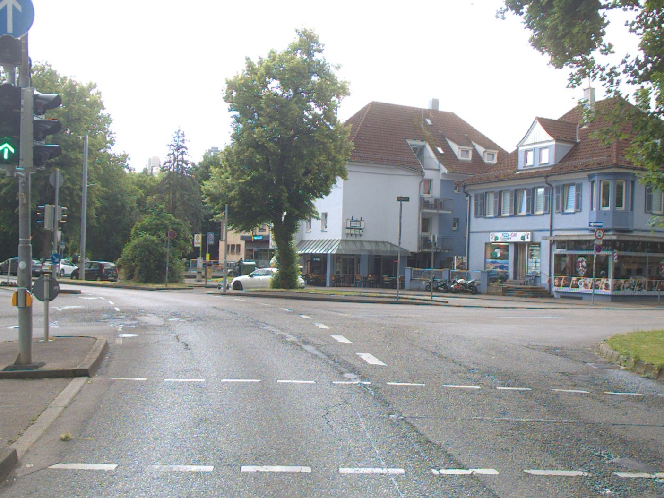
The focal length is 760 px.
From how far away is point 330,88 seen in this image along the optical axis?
34690mm

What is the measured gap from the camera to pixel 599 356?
13867 millimetres

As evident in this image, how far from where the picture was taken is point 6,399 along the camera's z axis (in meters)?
7.96

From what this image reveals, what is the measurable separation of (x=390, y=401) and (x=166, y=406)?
2.41 m

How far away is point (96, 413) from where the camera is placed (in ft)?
24.0

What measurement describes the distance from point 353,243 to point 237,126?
66.8 ft

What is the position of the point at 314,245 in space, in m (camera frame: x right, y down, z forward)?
(-1.37, -0.26, 59.16)

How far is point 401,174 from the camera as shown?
57.7 meters

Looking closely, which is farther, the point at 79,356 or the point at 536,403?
the point at 79,356

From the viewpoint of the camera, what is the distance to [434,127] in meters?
64.1

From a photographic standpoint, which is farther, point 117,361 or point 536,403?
point 117,361

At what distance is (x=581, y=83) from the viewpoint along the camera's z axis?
18.0m

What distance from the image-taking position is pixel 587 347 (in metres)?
15.9

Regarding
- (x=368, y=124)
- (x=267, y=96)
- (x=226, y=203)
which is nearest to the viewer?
(x=267, y=96)

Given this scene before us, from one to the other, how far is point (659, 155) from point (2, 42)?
11.2 meters

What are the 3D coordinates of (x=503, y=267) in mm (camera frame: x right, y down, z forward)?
(11473, 1152, 51134)

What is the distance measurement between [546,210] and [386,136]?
16854mm

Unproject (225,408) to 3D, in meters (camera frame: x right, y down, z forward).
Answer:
(-1.08, 1.54, 7.70)

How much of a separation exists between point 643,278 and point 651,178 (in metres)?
31.2

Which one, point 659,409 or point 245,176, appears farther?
point 245,176

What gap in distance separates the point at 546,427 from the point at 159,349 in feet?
24.0

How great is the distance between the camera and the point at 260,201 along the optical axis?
38.7 metres

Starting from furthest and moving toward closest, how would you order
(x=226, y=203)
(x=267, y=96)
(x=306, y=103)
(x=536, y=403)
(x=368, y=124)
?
(x=368, y=124) > (x=226, y=203) > (x=306, y=103) > (x=267, y=96) > (x=536, y=403)
